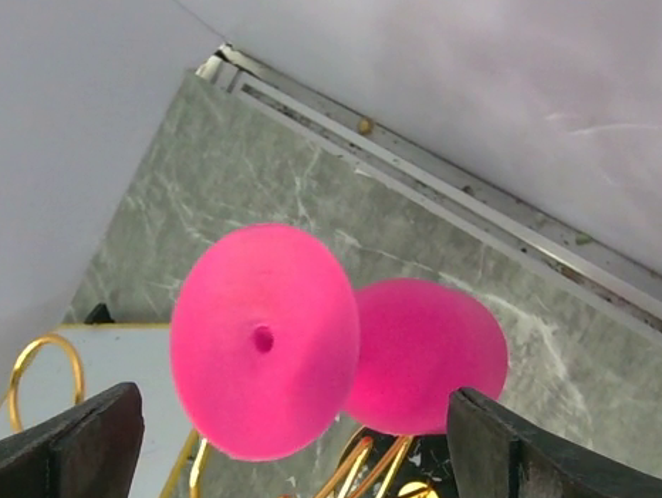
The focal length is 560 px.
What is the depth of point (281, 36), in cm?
43.4
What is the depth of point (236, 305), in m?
0.184
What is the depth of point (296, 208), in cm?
54.5
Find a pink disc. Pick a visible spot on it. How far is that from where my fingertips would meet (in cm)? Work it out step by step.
Where the fingertips would meet: pixel (304, 390), depth ≈ 14.9 cm
Pink disc: pixel (266, 316), depth ≈ 17.7 cm
Ahead = object depth - fingertip depth = 17.7 - 14.9 = 2.8 cm
Right of the fingertips ≈ -1.3 cm
Down from the fingertips ≈ -2.0 cm
Total distance = sqrt(ahead^2 + right^2 + down^2) = sqrt(2.8^2 + (-1.3)^2 + (-2.0)^2) = 3.7 cm
